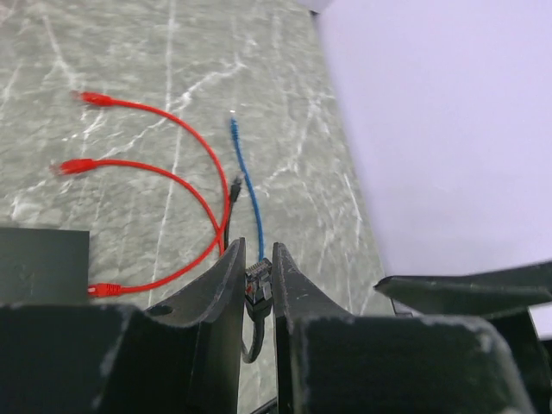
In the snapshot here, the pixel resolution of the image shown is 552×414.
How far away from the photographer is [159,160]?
0.428 metres

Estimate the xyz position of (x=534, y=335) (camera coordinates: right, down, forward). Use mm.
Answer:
(145, 71, 186)

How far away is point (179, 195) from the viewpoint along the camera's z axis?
1.427 ft

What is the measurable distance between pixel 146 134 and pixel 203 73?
0.151 meters

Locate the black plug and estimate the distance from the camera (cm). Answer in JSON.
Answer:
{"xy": [259, 281], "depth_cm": 14.3}

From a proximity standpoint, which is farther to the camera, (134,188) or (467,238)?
(467,238)

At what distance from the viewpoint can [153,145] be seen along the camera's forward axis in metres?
0.428

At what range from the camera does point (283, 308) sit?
0.077 meters

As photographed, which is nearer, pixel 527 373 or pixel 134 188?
pixel 527 373

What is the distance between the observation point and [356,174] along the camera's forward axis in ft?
2.342

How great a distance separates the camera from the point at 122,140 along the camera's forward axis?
403mm

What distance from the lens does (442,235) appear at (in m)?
0.642

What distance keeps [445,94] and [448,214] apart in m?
0.220

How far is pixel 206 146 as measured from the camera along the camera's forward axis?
18.80 inches

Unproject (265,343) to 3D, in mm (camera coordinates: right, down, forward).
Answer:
(-13, 184, 462)

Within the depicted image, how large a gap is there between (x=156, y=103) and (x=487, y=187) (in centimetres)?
55.0

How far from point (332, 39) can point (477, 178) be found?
44.6cm

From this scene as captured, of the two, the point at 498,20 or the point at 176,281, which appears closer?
the point at 176,281
